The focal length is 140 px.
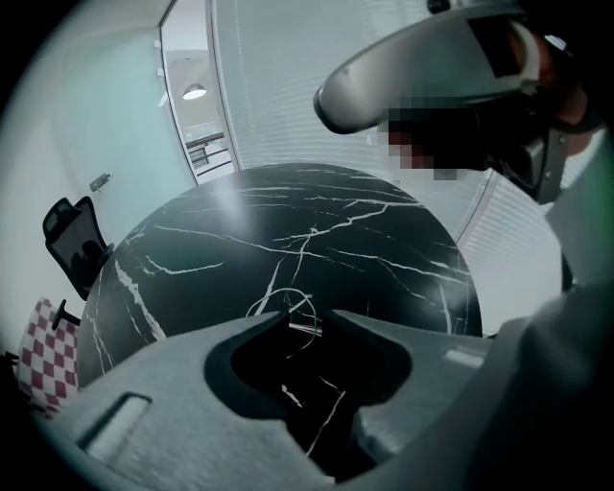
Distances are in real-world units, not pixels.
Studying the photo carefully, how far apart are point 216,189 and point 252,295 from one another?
0.407 m

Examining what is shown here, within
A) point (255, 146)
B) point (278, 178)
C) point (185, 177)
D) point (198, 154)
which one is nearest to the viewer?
point (278, 178)

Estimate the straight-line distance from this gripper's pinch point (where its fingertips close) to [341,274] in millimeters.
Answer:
52

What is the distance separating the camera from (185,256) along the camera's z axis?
0.615ft

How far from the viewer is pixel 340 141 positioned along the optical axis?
0.436 metres

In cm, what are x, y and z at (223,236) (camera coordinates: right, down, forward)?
(-13.4, -0.9, 21.4)

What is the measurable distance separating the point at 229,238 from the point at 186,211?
230 mm

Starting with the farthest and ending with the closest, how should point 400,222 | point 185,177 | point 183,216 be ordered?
point 185,177 > point 183,216 > point 400,222

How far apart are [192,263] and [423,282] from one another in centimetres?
29.5

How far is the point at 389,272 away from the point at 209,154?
2292 mm

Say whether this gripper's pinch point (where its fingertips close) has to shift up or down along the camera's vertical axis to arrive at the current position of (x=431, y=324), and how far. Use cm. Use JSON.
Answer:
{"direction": "down", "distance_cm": 2.2}

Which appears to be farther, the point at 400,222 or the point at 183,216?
the point at 183,216

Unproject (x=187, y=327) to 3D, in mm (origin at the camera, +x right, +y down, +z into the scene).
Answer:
(-122, 88, 111)

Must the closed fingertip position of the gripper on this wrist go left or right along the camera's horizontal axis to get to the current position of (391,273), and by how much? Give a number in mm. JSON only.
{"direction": "right", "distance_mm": 85}

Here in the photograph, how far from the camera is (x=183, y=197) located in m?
0.405

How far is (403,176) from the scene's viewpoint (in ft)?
1.313

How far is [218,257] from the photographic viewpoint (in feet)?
0.593

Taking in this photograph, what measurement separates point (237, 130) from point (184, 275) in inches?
30.97

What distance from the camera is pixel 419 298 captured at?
117mm

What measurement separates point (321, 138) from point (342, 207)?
0.381 meters

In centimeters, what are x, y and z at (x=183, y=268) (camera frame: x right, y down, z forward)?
(-17.6, 3.8, 17.0)

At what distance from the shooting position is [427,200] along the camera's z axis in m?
0.397

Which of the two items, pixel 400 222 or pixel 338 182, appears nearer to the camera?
pixel 400 222

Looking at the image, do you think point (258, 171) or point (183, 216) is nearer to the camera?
point (183, 216)

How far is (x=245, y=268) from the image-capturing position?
0.165 metres

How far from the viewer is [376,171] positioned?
1.432ft

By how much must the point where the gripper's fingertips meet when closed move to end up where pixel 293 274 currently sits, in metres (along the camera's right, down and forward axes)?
(-0.022, -0.018, 0.044)
